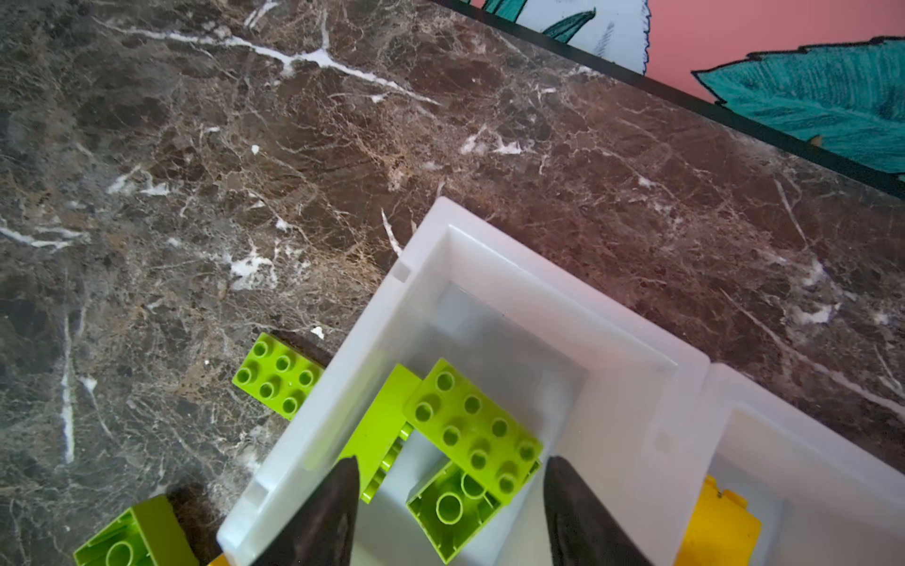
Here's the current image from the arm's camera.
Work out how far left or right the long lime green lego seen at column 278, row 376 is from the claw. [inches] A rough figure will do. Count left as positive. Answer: 4
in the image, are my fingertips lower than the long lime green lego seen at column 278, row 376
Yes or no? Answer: Yes
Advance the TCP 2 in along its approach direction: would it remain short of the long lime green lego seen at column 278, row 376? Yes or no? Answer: Yes
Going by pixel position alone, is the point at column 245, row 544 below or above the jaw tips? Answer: Below
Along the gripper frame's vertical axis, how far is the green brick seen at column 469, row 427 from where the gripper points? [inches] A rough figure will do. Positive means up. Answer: -1
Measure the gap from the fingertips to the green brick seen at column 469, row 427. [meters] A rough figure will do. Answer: 0.05
